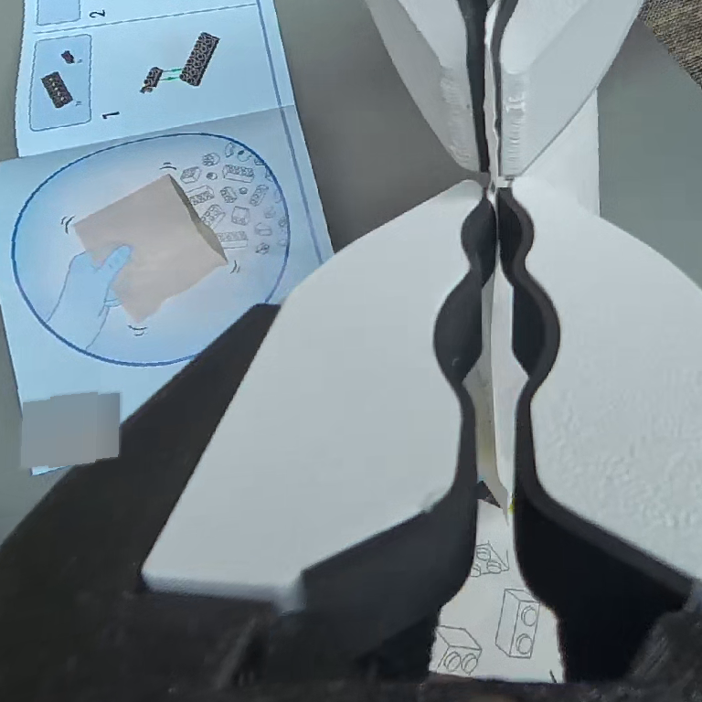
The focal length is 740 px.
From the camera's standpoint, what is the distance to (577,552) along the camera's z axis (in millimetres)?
69

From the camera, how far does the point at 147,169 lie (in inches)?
10.39

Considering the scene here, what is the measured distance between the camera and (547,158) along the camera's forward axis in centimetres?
14.0

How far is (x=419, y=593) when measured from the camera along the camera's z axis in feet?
0.252
